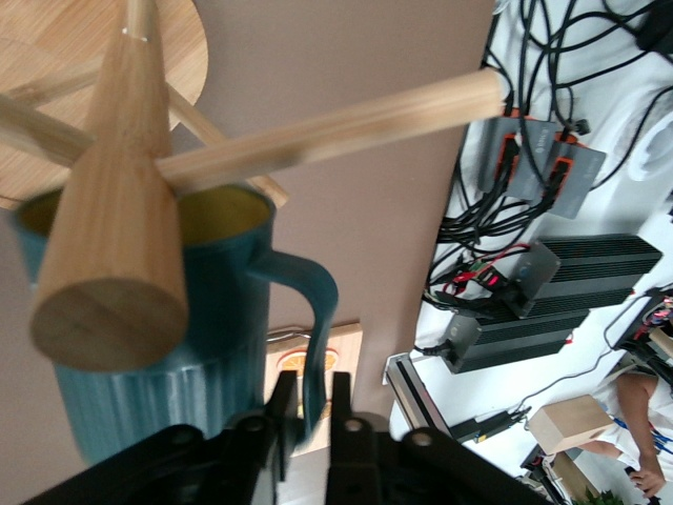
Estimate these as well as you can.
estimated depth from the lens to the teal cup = 13 cm
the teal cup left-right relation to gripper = Left
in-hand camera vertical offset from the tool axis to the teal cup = 3 cm up
